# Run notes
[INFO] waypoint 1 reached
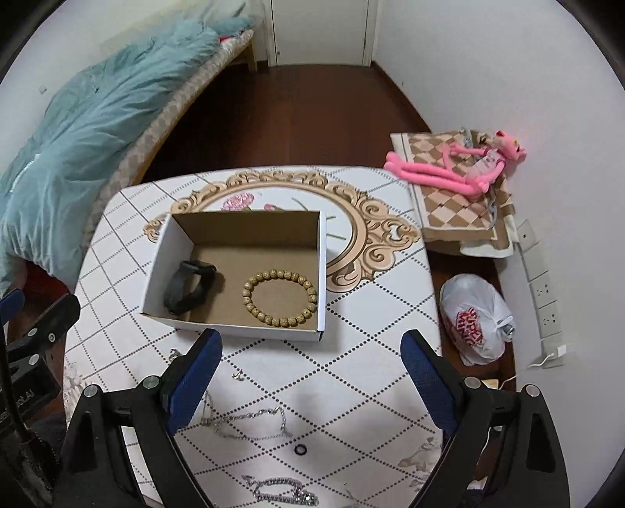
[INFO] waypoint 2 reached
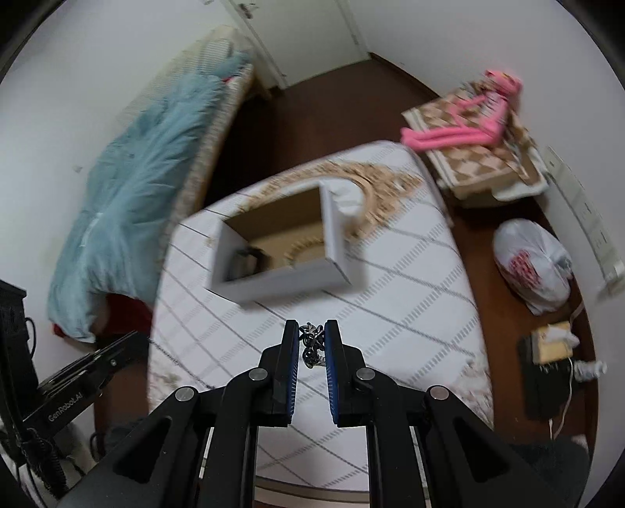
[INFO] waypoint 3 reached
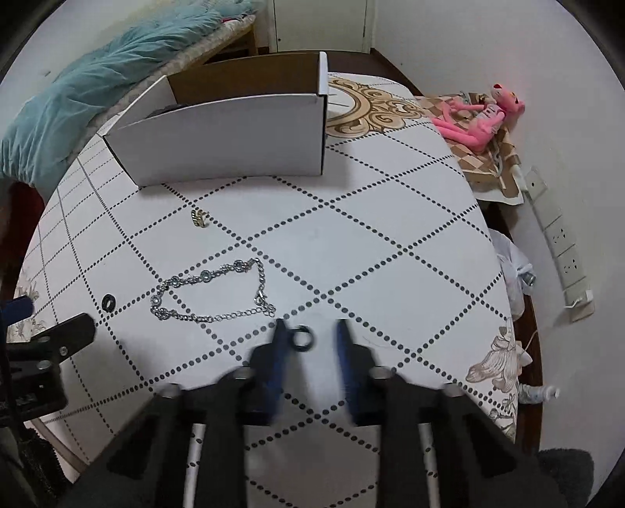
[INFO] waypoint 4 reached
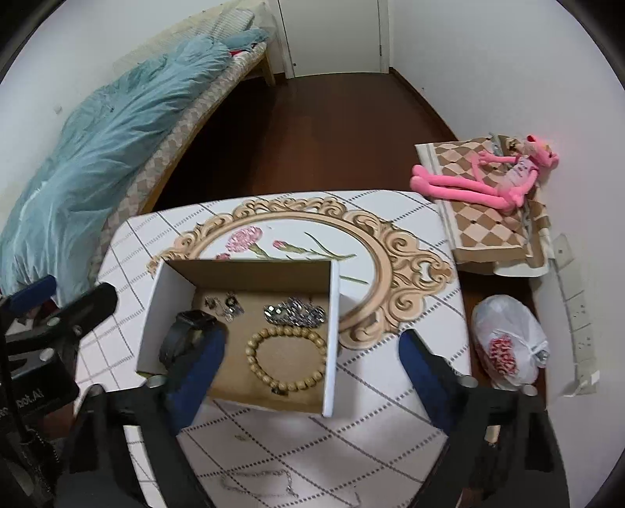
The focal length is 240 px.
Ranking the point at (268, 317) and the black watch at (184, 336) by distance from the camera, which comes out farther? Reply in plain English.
Between the point at (268, 317) and the black watch at (184, 336), the more distant from the lens is the point at (268, 317).

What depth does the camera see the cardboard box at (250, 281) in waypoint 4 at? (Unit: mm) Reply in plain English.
The z-distance from the camera to the cardboard box at (250, 281) in waypoint 4 is 241 millimeters.

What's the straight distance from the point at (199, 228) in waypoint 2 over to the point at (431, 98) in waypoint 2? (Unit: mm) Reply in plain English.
A string stretched from the point at (199, 228) in waypoint 2 to the point at (431, 98) in waypoint 2 would measure 1418 millimeters.

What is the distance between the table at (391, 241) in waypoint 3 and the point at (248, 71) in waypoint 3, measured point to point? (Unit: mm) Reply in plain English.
The point at (248, 71) in waypoint 3 lies at a distance from the table at (391, 241) in waypoint 3 of about 221 millimeters.

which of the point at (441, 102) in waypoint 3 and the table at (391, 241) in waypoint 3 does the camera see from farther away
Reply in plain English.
Out of the point at (441, 102) in waypoint 3 and the table at (391, 241) in waypoint 3, the one further from the camera is the point at (441, 102) in waypoint 3.

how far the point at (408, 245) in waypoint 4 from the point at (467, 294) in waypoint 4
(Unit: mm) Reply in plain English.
distance from the point at (408, 245) in waypoint 4 to the point at (467, 294) in waypoint 4 is roughly 544 millimeters

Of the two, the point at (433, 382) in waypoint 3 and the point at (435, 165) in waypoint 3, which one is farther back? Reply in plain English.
Of the point at (433, 382) in waypoint 3 and the point at (435, 165) in waypoint 3, the one sitting further away is the point at (435, 165) in waypoint 3.

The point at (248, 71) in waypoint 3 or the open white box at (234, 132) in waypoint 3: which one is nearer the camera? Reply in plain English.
Between the point at (248, 71) in waypoint 3 and the open white box at (234, 132) in waypoint 3, the one that comes first in depth is the open white box at (234, 132) in waypoint 3.

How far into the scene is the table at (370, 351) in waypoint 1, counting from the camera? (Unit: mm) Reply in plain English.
From where the picture was taken, the table at (370, 351) in waypoint 1 is about 246 millimeters away.

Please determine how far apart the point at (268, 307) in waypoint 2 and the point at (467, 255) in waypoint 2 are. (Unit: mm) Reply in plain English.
The actual distance between the point at (268, 307) in waypoint 2 and the point at (467, 255) in waypoint 2 is close to 658 millimeters.

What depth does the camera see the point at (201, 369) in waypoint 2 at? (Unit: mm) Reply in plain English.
The photo places the point at (201, 369) in waypoint 2 at a depth of 338 millimeters.

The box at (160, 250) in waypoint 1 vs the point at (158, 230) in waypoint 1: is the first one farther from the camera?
no

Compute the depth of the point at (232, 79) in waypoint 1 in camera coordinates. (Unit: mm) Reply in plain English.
The depth of the point at (232, 79) in waypoint 1 is 1523 millimeters.

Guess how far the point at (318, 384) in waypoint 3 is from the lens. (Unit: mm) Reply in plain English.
The z-distance from the camera to the point at (318, 384) in waypoint 3 is 117 millimeters.

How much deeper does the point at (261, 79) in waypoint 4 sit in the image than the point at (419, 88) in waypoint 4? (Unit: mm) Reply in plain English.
Behind the point at (419, 88) in waypoint 4, at a greater camera distance, sits the point at (261, 79) in waypoint 4, by 495 millimeters.

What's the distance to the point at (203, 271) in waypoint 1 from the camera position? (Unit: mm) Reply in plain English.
The photo places the point at (203, 271) in waypoint 1 at a depth of 242 millimeters.

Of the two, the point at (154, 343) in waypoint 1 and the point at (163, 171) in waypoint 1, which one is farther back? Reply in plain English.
Looking at the point at (154, 343) in waypoint 1 and the point at (163, 171) in waypoint 1, the one further back is the point at (163, 171) in waypoint 1.

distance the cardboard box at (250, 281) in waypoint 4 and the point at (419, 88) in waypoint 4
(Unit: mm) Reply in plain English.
Straight-line distance, the cardboard box at (250, 281) in waypoint 4 to the point at (419, 88) in waypoint 4: 1722 millimeters.

